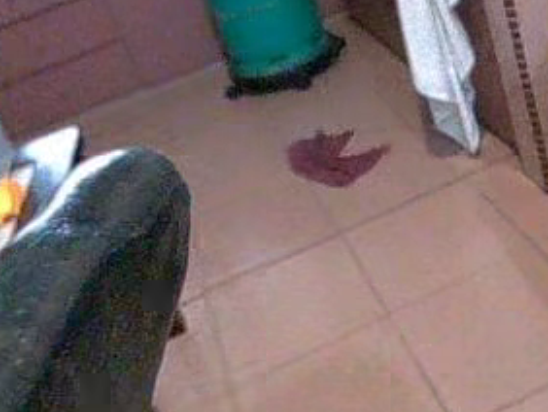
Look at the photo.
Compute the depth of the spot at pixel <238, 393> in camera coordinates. 126 centimeters
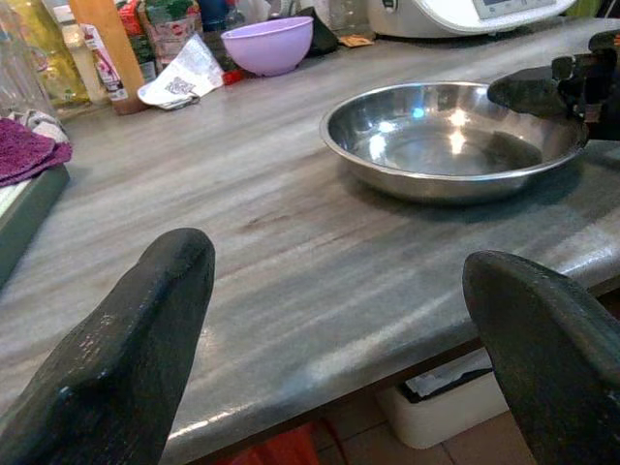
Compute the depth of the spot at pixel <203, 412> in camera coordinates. 14 centimeters
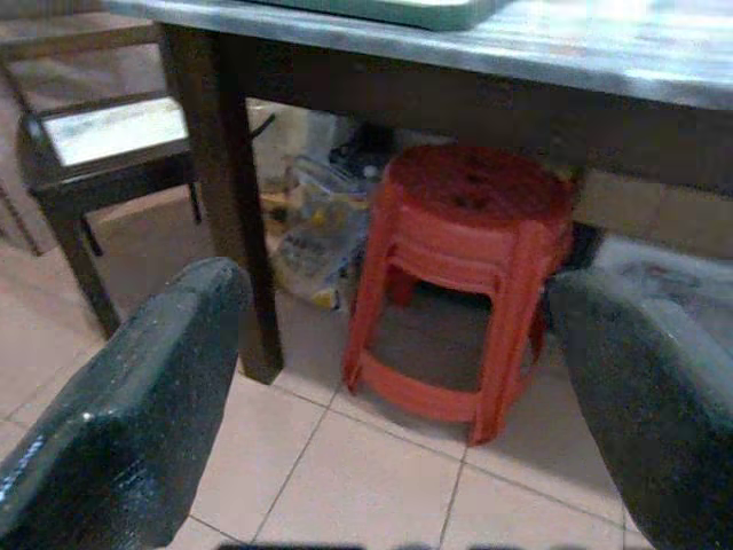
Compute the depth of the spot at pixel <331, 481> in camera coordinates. 82 centimeters
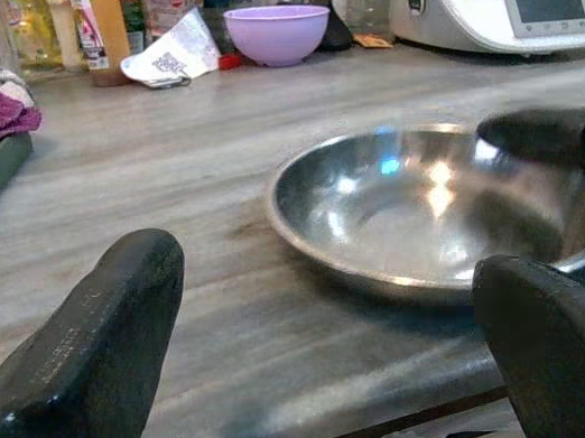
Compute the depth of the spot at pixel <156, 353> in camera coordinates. 8 centimeters
